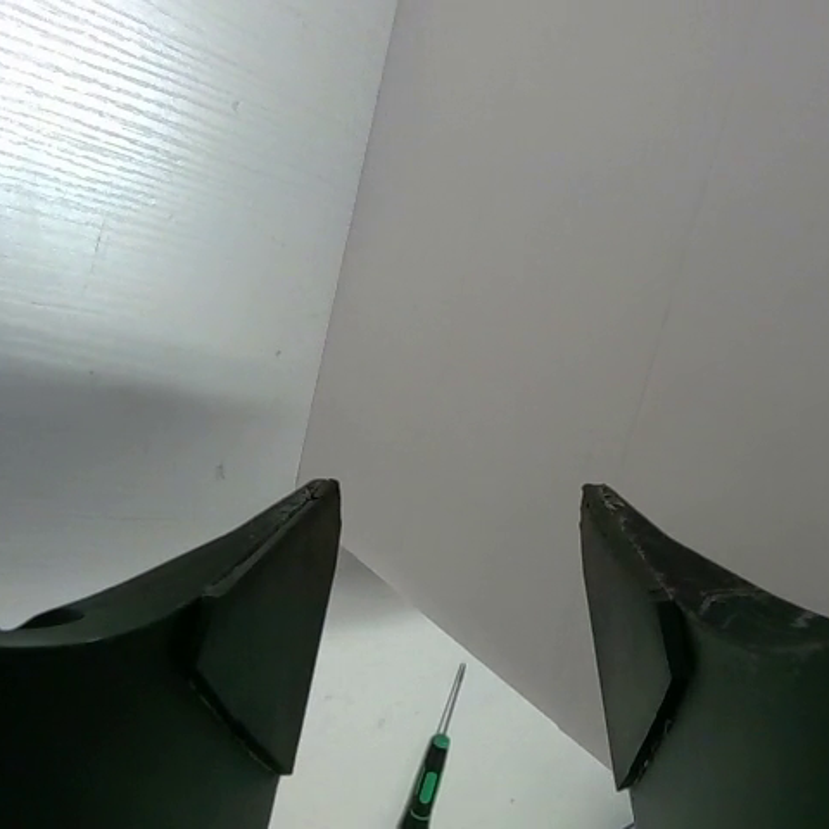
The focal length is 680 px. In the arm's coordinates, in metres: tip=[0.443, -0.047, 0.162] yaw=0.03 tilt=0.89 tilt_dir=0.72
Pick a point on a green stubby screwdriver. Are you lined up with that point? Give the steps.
Green stubby screwdriver: at (436, 769)
Going straight down, the gripper lands at: (198, 363)
Error right in the picture ~ 0.101 m
Error up in the picture ~ -0.278 m
Picture right, in the arm's axes = (cos(yaw), sin(yaw)) = (cos(0.03), sin(0.03)) = (1.000, 0.030)
Picture up, in the arm's axes = (-sin(yaw), cos(yaw)) = (-0.030, 1.000)
Move = error right * picture right + error up * picture up = 0.101 * (1.000, 0.030) + (-0.278) * (-0.030, 1.000) = (0.109, -0.275) m
Goal = tip + move = (0.443, -0.047) + (0.109, -0.275) = (0.552, -0.322) m
Distance to move = sqrt(0.109**2 + (-0.275)**2) = 0.296 m
Lined up (within 0.02 m)? 0.296 >= 0.02, so no
